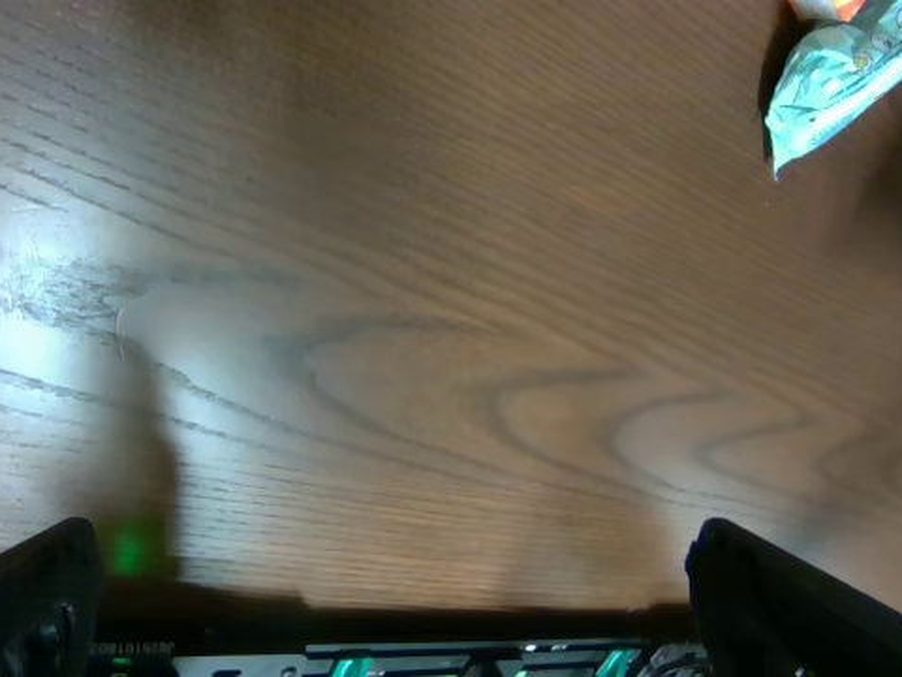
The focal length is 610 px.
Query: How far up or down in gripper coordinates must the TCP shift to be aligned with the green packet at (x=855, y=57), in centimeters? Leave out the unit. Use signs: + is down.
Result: -6.7
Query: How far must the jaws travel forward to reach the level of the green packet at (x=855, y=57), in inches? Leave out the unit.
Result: 9.0
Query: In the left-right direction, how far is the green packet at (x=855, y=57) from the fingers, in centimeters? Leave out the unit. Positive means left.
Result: -20.9
